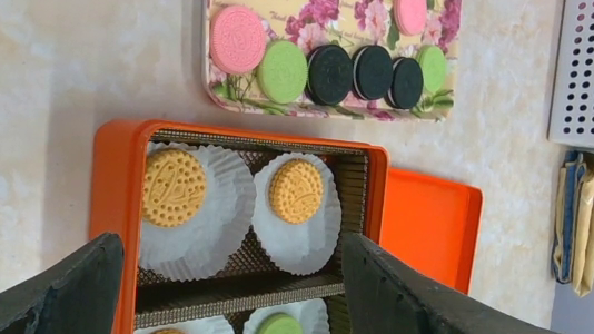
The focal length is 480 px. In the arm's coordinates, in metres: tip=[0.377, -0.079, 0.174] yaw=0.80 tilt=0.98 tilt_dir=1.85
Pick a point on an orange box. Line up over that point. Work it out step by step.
Orange box: at (117, 182)
Where the gripper would land: (67, 199)
Offset right in the image ~ 0.014 m
Offset up in the image ~ 0.012 m
Image right, in the arm's axes = (cos(yaw), sin(yaw)) = (cos(0.80), sin(0.80)) = (0.697, 0.717)
Image up, in the arm's axes = (-sin(yaw), cos(yaw)) = (-0.717, 0.697)
Move = offset right * image right + offset up * image up = 0.014 * (0.697, 0.717) + 0.012 * (-0.717, 0.697) = (0.001, 0.018) m
New position = tip + move = (0.377, -0.079) + (0.001, 0.018) = (0.378, -0.061) m
Distance to move = sqrt(0.001**2 + 0.018**2) = 0.018 m
Lined up before moving (within 0.02 m)? 0.018 < 0.02, so yes
